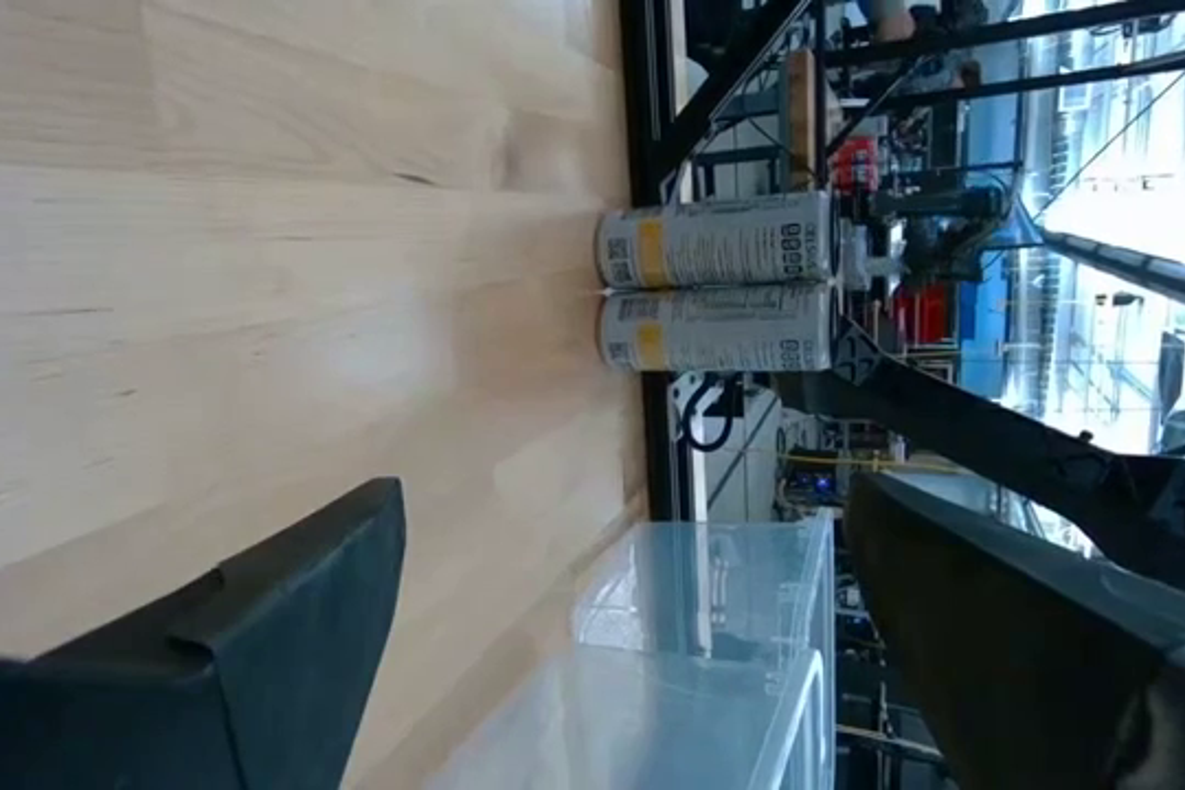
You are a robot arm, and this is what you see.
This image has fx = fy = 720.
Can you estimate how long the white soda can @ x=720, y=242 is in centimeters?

Roughly 14.7cm at its longest.

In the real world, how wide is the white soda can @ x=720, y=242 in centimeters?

roughly 5.3cm

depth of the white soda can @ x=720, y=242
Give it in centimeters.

45.1cm or so.

